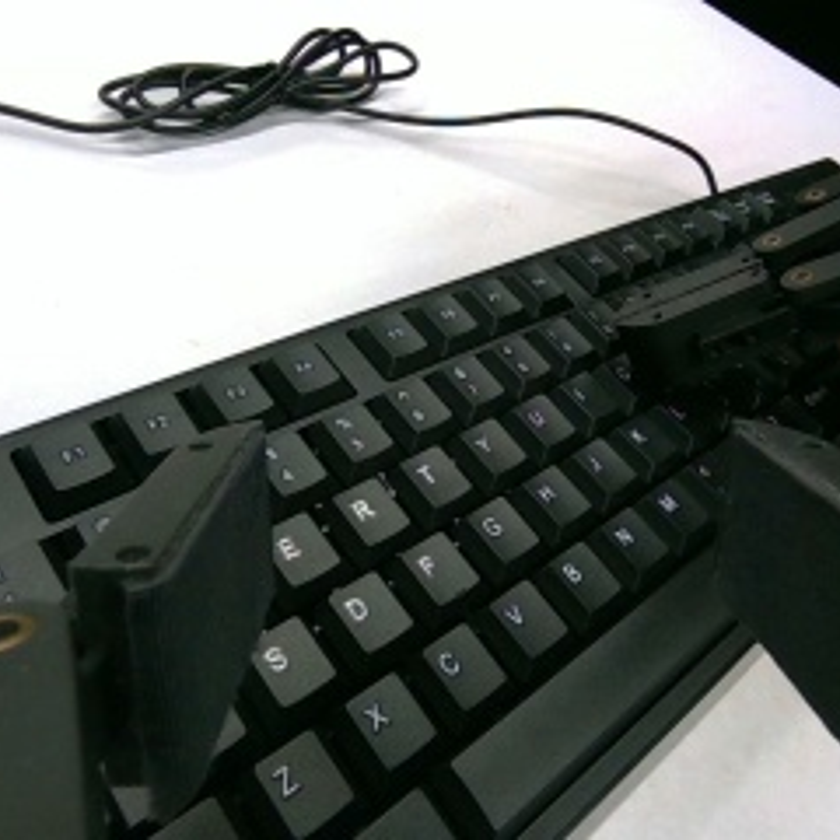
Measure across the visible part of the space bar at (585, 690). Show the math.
True span ≈ 1.7 cm
Opposite edges: (565, 666), (621, 733)
Span in the image = √((621 − 565)² + (733 − 666)²) = 87 px
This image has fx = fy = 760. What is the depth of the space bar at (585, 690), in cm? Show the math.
Depth = focal length × true span ÷ span in the image = 760 × 1.7 ÷ 87 = 14.9 cm
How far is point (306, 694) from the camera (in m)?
0.138
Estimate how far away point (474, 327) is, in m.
0.213
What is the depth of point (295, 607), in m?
0.152
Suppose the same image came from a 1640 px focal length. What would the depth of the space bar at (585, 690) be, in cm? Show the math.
Depth = focal length × true span ÷ span in the image = 1640 × 1.7 ÷ 87 = 32.0 cm
